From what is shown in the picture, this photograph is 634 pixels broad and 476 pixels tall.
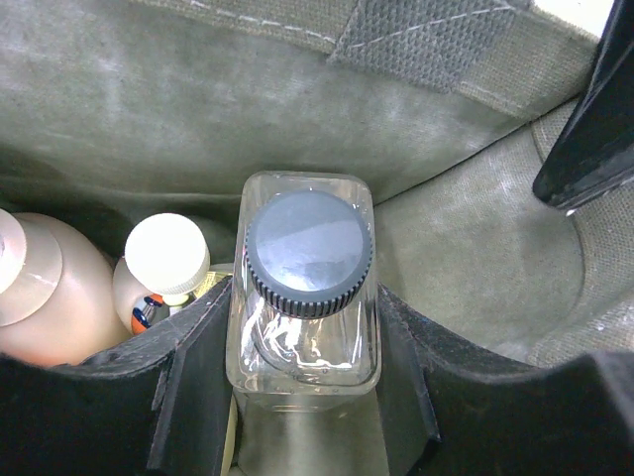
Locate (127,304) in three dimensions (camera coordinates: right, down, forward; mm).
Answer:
(-90, 32, 190)

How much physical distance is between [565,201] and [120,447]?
11.5 centimetres

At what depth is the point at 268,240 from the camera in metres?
0.103

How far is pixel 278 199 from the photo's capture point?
4.24 inches

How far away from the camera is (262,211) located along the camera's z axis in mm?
107

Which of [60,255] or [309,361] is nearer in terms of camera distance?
[309,361]

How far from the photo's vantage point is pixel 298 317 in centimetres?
10.4

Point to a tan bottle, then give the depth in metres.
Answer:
(45, 298), 0.159 metres

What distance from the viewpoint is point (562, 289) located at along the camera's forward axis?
129 millimetres

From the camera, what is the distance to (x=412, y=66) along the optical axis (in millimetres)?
107

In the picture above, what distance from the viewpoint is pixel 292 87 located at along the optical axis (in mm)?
116

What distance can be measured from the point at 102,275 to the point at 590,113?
209 millimetres

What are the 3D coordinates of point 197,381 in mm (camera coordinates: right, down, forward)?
(-28, 35, 96)

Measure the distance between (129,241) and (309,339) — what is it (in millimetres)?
83

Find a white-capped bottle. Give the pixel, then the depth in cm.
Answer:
(165, 260), 15.0 cm

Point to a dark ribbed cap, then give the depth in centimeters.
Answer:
(308, 249), 10.2 centimeters

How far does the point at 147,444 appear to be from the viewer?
68mm

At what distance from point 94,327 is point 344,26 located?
17.6cm

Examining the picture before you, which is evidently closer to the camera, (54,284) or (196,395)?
(196,395)

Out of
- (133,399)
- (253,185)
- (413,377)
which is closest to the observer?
(133,399)
